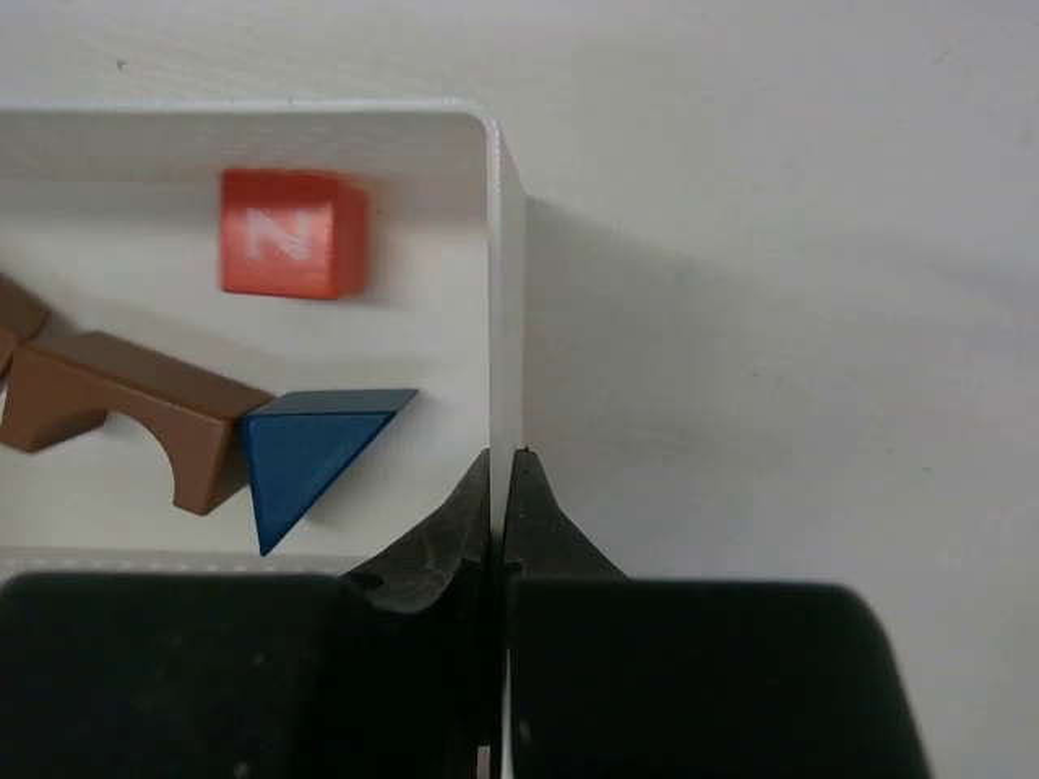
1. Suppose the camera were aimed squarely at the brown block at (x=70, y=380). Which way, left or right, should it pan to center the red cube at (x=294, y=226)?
Right
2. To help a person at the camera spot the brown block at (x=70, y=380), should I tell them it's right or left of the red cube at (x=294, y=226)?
Left
